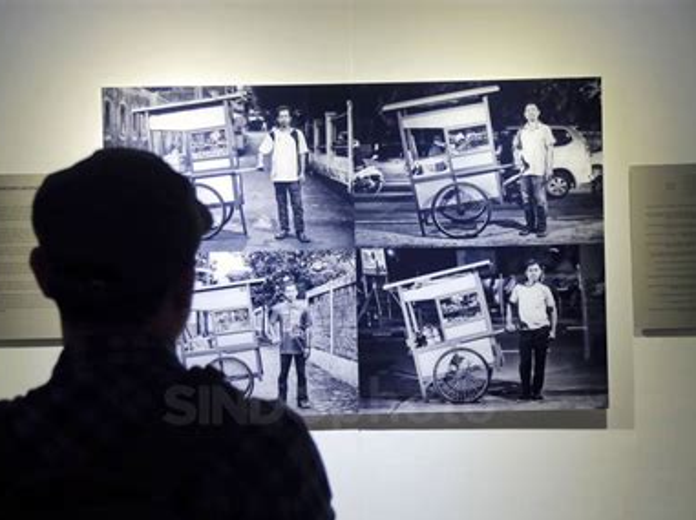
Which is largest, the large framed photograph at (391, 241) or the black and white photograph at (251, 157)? It's the large framed photograph.
